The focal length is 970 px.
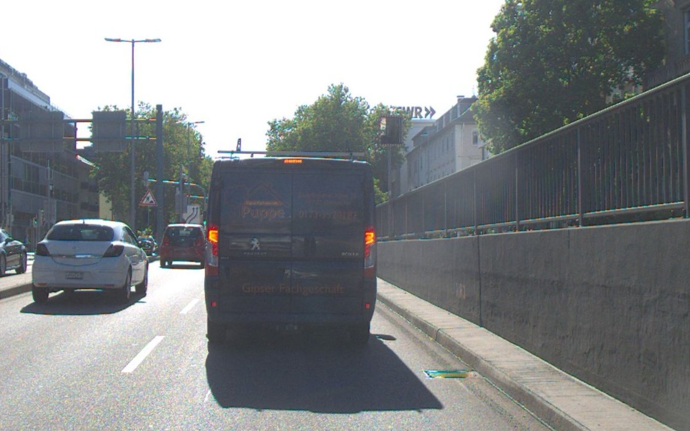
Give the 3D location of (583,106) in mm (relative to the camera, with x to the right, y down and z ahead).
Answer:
(9065, -3972, 37224)

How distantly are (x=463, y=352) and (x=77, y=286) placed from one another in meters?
7.82

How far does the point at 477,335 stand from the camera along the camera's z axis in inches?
455

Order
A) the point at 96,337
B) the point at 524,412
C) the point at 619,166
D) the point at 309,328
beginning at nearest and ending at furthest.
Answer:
the point at 524,412 → the point at 619,166 → the point at 309,328 → the point at 96,337

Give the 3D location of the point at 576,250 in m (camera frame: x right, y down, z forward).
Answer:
(2.06, 0.30, 8.70)

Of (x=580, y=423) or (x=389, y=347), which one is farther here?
(x=389, y=347)

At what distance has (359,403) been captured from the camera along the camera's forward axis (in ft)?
26.8

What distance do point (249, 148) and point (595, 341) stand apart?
4.79 m

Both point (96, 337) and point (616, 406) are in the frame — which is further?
point (96, 337)

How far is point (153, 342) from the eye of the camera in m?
11.6

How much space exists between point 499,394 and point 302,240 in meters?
3.23

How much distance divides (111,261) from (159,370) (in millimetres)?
6889

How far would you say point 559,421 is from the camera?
732cm

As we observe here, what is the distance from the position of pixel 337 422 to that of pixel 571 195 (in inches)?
152

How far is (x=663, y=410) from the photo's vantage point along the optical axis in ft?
22.5

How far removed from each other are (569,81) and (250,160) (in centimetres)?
3310

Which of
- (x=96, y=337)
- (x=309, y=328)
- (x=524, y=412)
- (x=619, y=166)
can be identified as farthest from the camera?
(x=96, y=337)

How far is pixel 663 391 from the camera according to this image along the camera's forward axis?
6.83 m

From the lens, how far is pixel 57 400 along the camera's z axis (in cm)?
807

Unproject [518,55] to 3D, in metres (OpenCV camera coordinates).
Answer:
(7.02, -6.17, 39.56)

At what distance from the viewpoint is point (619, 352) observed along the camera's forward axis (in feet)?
25.1

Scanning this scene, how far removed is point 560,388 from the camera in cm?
807

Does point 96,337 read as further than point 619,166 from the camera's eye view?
Yes
